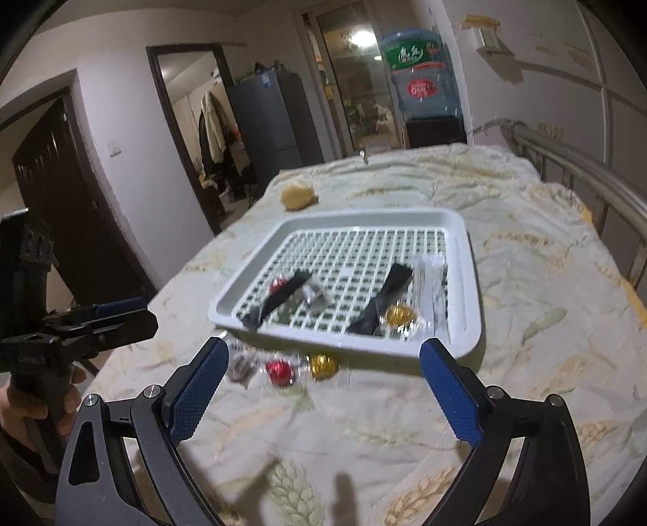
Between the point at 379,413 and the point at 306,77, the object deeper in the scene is the point at 306,77.
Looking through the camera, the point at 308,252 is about 39.4 centimetres away.
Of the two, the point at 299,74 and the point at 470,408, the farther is the point at 299,74.
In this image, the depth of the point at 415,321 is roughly 22.6 centimetres.
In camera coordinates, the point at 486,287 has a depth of 24.5 centimetres.
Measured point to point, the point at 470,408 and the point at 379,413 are 14.1 centimetres apart.
